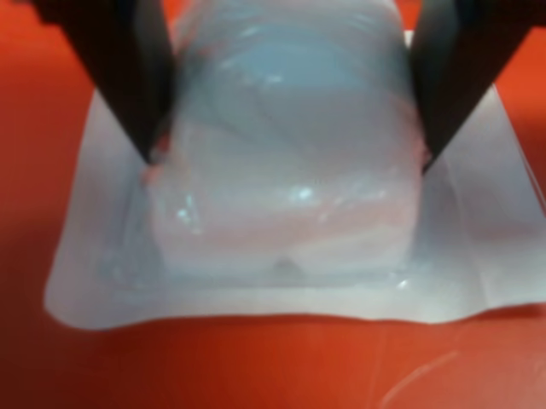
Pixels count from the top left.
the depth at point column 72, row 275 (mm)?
roughly 98 millimetres

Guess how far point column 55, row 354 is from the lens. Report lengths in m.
roughly 0.089 metres

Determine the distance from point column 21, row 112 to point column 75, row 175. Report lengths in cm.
roughly 2.8 centimetres

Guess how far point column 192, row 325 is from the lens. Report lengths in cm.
roughly 9.0 centimetres

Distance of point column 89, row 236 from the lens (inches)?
roughly 4.0 inches

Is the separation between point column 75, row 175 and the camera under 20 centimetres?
yep

